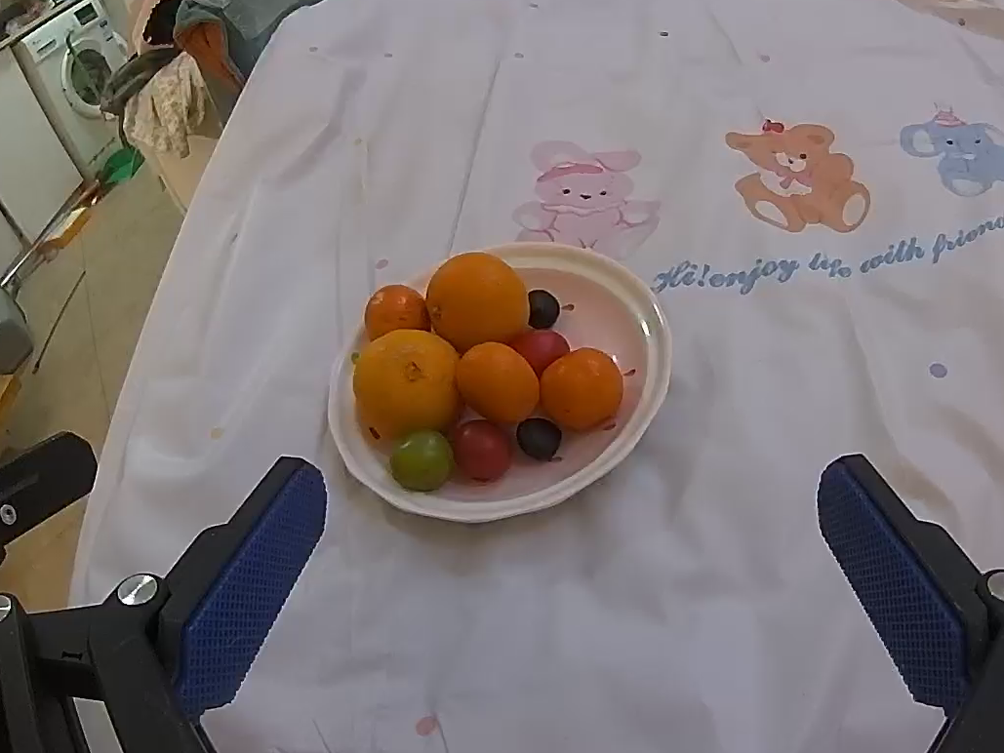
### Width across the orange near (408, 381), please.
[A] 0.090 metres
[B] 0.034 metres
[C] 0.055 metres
C

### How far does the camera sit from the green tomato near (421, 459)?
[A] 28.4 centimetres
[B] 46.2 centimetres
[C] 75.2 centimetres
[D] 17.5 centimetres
A

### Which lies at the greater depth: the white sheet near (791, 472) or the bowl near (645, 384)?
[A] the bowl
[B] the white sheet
A

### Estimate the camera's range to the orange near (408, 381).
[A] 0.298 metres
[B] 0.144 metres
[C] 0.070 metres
A

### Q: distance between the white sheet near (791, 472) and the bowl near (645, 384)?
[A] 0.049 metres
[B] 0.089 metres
B

